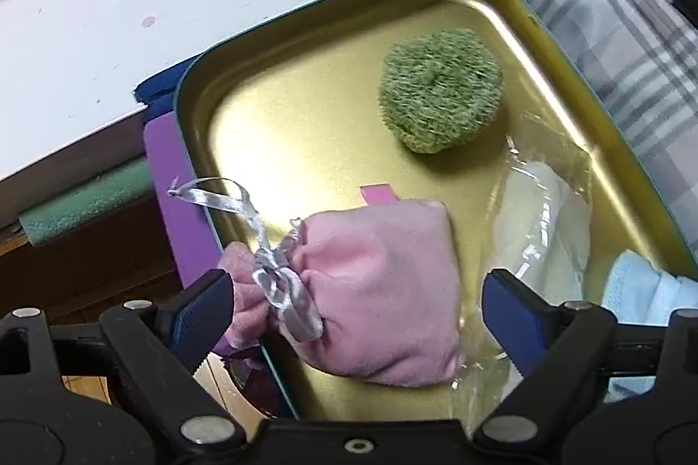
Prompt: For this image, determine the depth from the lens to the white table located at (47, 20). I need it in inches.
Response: about 13.7 inches

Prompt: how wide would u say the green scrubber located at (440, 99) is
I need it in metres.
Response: about 0.061 metres

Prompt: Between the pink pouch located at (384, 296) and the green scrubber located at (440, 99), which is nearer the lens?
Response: the pink pouch

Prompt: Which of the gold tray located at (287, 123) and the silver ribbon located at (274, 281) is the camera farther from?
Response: the gold tray

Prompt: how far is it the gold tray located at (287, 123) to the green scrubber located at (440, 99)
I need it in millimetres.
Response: about 89 millimetres

